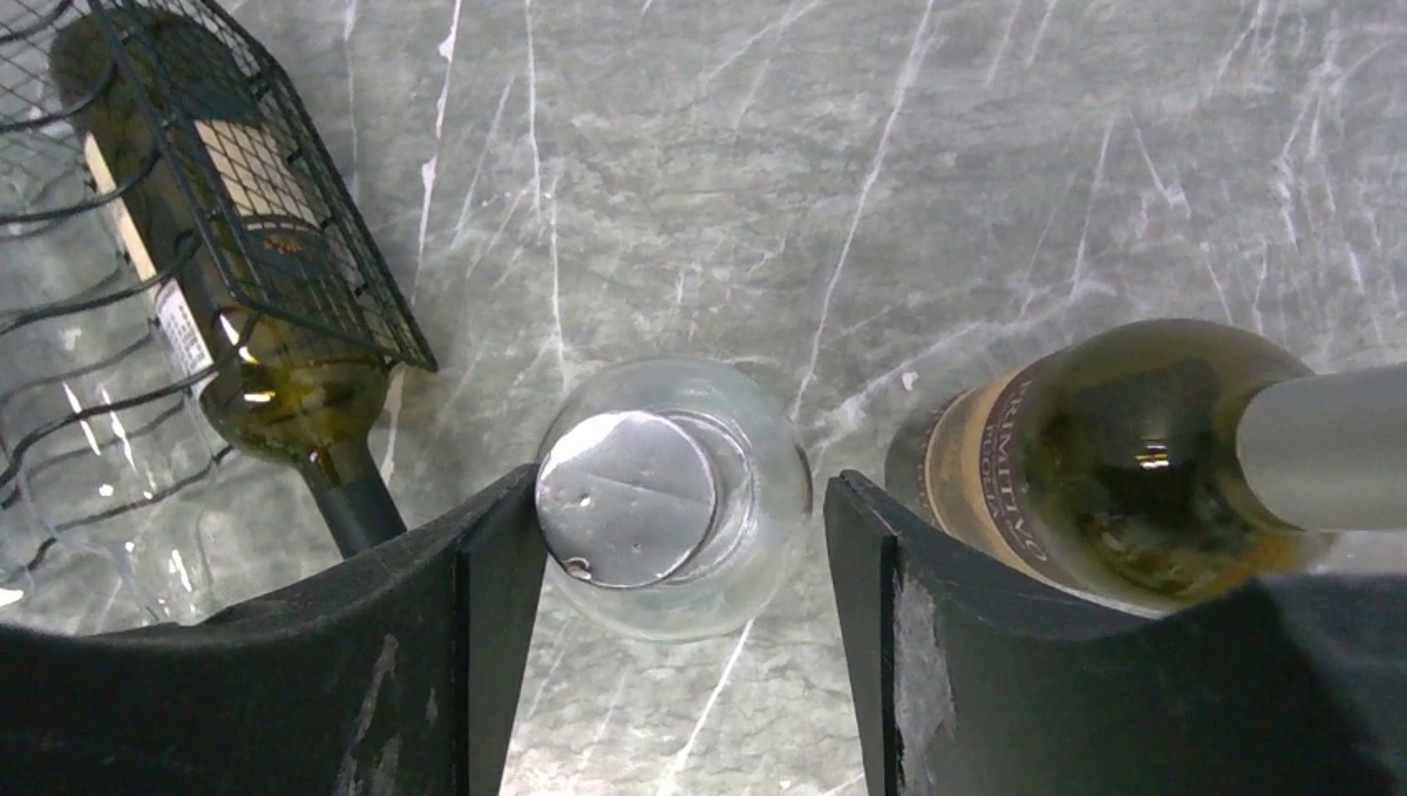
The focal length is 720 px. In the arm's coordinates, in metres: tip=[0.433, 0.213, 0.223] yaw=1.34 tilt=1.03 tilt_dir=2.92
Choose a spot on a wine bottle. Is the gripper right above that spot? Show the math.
Wine bottle: pixel (291, 393)
Where the gripper would land: (688, 485)
Offset right in the image ≈ -0.175 m
Offset up in the image ≈ 0.043 m
Image right, in the arm's axes = (cos(yaw), sin(yaw)) = (cos(1.34), sin(1.34)) = (0.229, 0.973)
Image up, in the arm's axes = (-sin(yaw), cos(yaw)) = (-0.973, 0.229)
Move = offset right × image right + offset up × image up = -0.175 × (0.229, 0.973) + 0.043 × (-0.973, 0.229) = (-0.082, -0.160) m
Target = tip + move = (0.433, 0.213) + (-0.082, -0.160) = (0.351, 0.053) m
Distance to move = √((-0.082)² + (-0.160)²) = 0.180 m
Lined up (within 0.02 m)? 0.180 ≥ 0.02, so no
